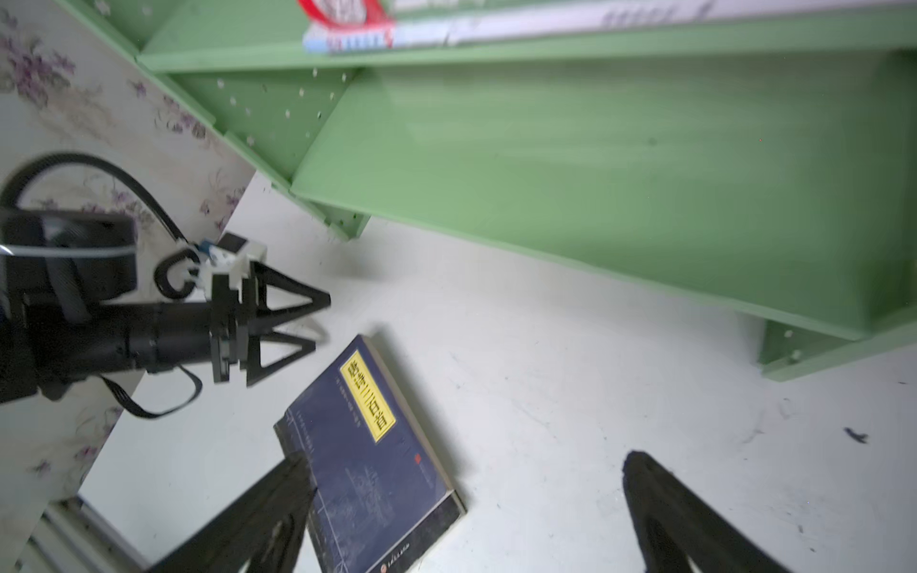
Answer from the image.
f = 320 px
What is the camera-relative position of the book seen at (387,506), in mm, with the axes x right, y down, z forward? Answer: (-71, 198, 307)
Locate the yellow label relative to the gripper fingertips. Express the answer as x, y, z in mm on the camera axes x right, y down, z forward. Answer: (-104, 65, 260)
